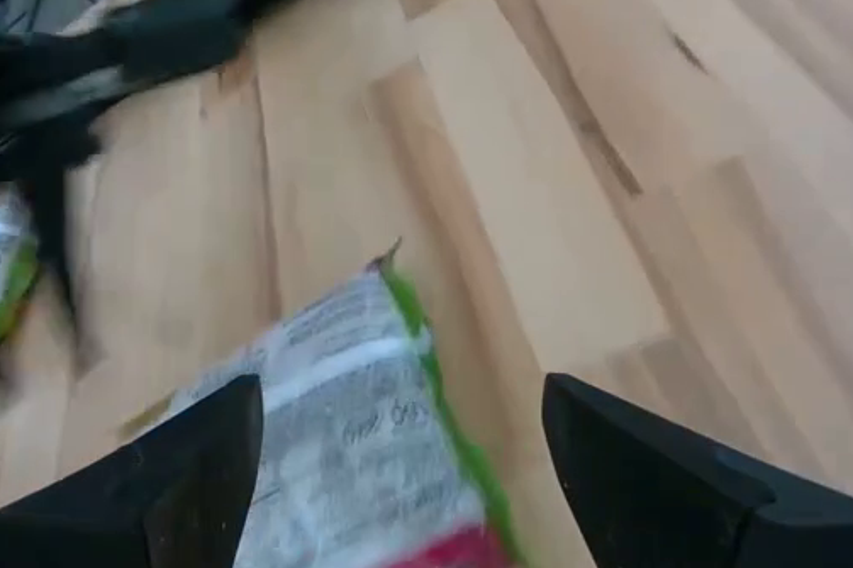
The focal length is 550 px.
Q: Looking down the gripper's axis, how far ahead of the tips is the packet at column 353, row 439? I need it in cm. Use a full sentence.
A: Only counting the approach direction, the packet at column 353, row 439 is forward of the fingertip plane by 4.6 centimeters.
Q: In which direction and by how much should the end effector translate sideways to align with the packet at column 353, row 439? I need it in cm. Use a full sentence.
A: The left/right displacement of the packet at column 353, row 439 relative to the tool tip is 1.1 centimeters left.
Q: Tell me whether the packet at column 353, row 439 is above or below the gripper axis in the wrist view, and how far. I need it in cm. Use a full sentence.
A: In the wrist view, the vertical jog that puts the tool tip in line with the packet at column 353, row 439 is 4.3 centimeters down.
